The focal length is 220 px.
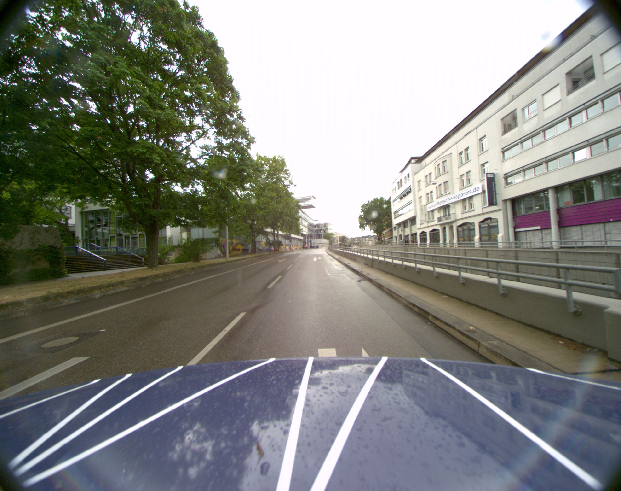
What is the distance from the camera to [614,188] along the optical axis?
56.5 feet

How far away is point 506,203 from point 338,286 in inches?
1122

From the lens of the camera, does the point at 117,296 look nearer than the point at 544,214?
Yes

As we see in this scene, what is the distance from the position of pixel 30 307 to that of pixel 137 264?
19364 millimetres

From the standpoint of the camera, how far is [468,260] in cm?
1575

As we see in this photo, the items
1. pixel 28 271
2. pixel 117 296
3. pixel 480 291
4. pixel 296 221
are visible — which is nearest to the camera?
pixel 480 291

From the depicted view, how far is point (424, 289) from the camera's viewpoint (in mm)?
6264

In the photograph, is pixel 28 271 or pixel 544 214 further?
pixel 544 214

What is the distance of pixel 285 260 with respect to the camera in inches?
891

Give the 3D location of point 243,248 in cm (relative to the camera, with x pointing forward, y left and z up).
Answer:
(4037, 1269, -4)

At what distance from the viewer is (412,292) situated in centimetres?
644

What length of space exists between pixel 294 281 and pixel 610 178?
2659 centimetres

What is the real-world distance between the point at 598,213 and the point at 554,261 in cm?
1478

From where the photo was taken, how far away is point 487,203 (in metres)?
28.2

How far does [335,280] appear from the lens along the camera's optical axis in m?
9.91

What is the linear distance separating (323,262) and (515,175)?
84.1 feet

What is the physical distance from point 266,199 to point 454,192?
94.8 feet

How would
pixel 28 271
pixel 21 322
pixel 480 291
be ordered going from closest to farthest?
1. pixel 480 291
2. pixel 21 322
3. pixel 28 271

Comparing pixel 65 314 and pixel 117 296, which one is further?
pixel 117 296

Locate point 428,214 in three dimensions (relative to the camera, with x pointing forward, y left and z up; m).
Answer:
(41.95, -22.49, 6.34)

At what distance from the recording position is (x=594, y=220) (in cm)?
1810

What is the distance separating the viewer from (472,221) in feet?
101

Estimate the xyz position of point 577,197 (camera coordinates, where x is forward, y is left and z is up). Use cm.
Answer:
(2342, -2855, 545)
